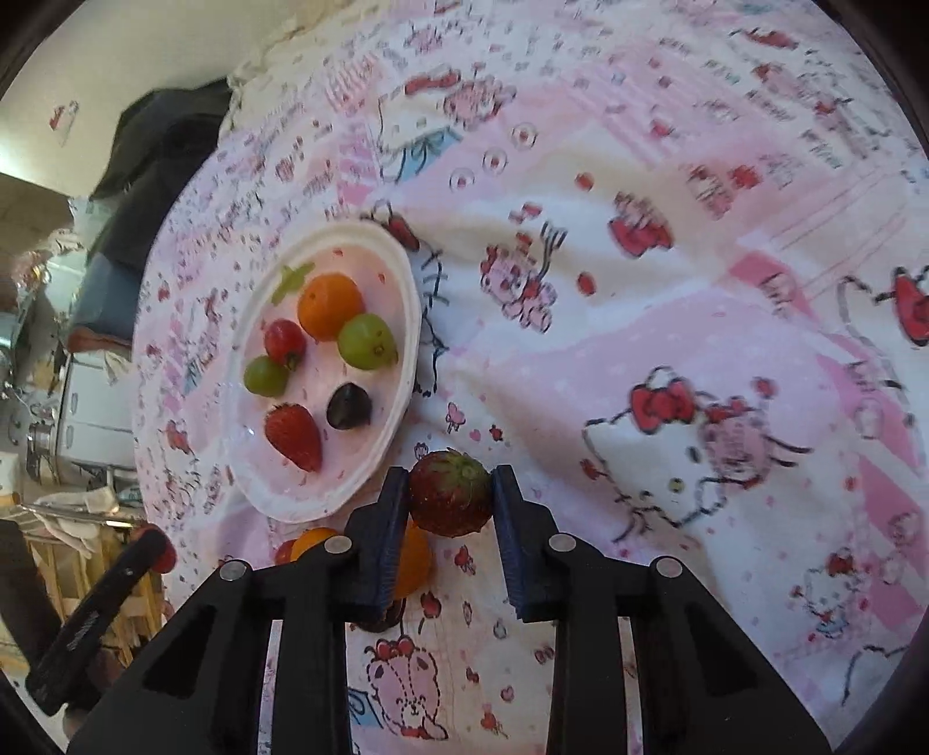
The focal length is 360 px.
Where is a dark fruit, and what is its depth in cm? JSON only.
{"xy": [450, 486], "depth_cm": 11.1}
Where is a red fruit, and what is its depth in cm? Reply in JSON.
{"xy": [291, 431], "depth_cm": 19.8}
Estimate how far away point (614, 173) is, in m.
0.126
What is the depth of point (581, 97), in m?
0.135
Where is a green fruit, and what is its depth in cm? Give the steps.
Position in the image: (366, 339)
Edges: (357, 315), (374, 369)
Span in the image = √((374 - 357)² + (369 - 315)²) = 57 px
Physical span ≈ 3.1 cm
Depth = focal length × physical span / span in the image = 360 × 3.1 / 57 = 19.6 cm
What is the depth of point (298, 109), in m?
0.362
